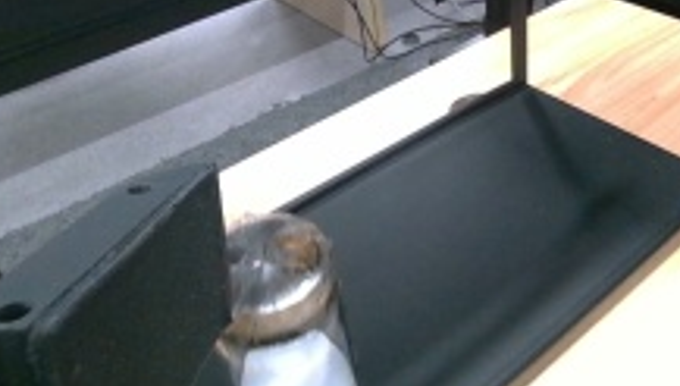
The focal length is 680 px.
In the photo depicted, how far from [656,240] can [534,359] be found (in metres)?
0.12

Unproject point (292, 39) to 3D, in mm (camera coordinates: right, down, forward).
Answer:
(-140, -490, 2201)

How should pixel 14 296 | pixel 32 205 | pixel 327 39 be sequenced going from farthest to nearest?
pixel 327 39 → pixel 32 205 → pixel 14 296

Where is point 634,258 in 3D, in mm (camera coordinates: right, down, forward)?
(176, 40, 386)

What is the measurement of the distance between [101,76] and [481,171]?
6.198 feet

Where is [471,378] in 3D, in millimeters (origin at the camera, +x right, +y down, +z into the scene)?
(69, 95, 352)

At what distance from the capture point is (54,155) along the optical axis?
1851 mm

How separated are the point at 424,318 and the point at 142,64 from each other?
197.2 centimetres

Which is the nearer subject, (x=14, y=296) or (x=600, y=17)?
(x=14, y=296)

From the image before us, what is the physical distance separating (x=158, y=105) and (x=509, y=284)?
1.72 metres

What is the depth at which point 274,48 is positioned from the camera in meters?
2.17

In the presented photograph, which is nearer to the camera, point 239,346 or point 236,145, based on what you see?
point 239,346

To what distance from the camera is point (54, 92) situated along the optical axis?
2.12m

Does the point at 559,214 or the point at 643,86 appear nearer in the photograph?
the point at 559,214

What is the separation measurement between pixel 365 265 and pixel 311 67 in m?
1.67

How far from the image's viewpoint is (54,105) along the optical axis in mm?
2059

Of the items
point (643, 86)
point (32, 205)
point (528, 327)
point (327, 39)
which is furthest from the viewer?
point (327, 39)

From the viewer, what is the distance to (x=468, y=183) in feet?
1.56

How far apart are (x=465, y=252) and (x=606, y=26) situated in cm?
35.7

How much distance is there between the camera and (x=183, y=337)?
0.09 metres

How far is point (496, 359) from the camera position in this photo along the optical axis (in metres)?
0.36

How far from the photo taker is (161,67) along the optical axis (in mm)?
2168

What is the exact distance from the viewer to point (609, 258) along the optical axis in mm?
398
